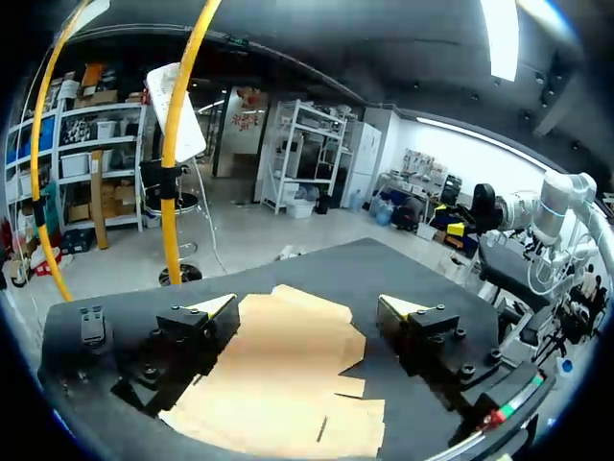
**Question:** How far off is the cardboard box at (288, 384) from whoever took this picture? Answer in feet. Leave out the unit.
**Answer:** 0.8

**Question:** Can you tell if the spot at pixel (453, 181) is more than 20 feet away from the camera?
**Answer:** No

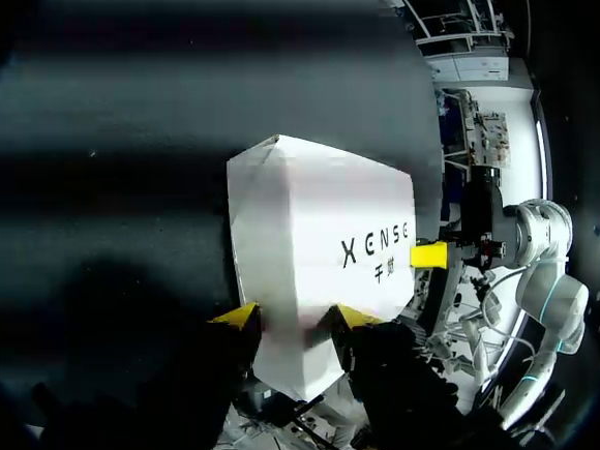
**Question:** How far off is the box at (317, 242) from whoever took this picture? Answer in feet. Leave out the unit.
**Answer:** 0.3

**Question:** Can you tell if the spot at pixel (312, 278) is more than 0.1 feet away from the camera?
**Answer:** Yes

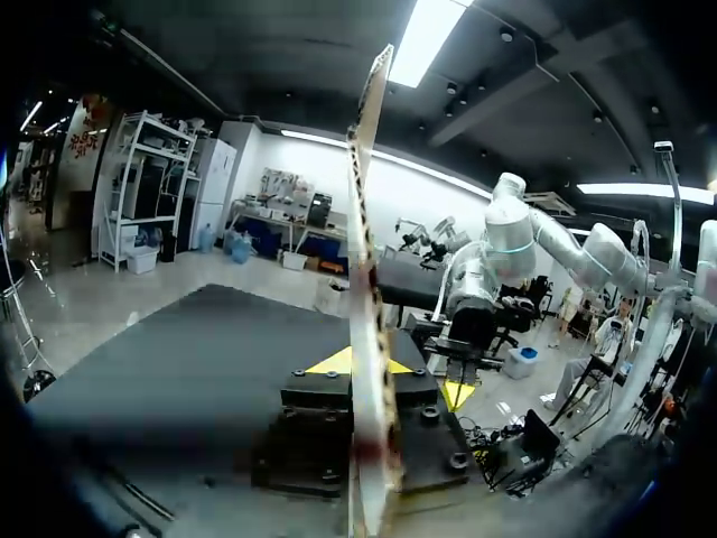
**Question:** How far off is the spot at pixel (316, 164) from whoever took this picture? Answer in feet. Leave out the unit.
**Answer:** 15.4

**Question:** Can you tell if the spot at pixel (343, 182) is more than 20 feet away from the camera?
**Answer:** No

